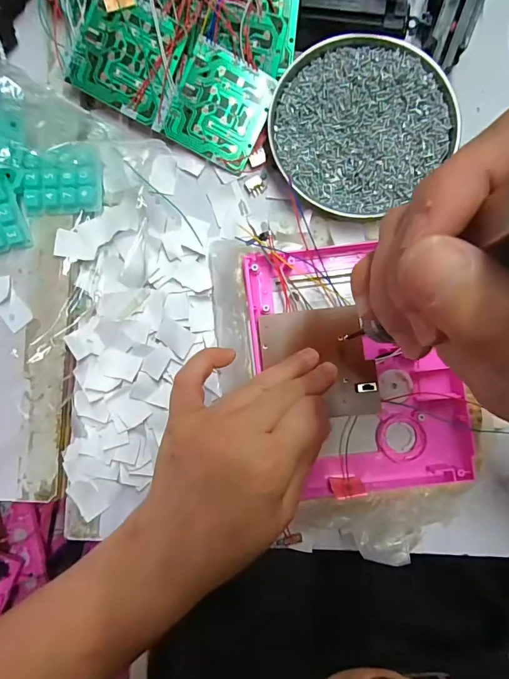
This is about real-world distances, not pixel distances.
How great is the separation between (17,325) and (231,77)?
0.243 m

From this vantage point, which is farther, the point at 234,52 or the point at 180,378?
the point at 234,52

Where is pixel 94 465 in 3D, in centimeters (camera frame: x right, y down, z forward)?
(-12.0, 9.4, 29.7)

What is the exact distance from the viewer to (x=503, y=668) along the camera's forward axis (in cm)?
24.5

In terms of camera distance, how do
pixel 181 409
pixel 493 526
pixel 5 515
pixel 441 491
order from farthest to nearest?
pixel 5 515 → pixel 493 526 → pixel 441 491 → pixel 181 409

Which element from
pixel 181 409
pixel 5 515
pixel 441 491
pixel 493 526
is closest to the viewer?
pixel 181 409

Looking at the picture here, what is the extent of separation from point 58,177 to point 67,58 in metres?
0.082

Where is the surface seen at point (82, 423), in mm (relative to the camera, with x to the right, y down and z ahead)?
(-128, 63, 297)

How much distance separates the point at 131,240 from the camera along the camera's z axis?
30.6 cm

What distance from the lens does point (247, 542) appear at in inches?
7.60

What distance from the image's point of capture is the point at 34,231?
0.986ft

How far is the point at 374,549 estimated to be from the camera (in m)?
0.261

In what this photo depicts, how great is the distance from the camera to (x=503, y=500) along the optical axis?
29.2cm

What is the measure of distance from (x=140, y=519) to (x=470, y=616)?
0.927 ft

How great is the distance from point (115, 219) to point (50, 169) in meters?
0.055

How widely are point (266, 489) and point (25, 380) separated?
206 millimetres

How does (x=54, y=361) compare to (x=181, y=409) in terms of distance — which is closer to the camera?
(x=181, y=409)

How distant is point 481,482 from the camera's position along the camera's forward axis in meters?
0.292

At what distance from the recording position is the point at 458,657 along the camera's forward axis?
257 mm

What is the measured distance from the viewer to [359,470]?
274 millimetres

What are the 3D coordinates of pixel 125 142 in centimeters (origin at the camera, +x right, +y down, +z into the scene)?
(-10.0, -15.4, 31.0)

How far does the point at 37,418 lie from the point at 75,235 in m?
0.139
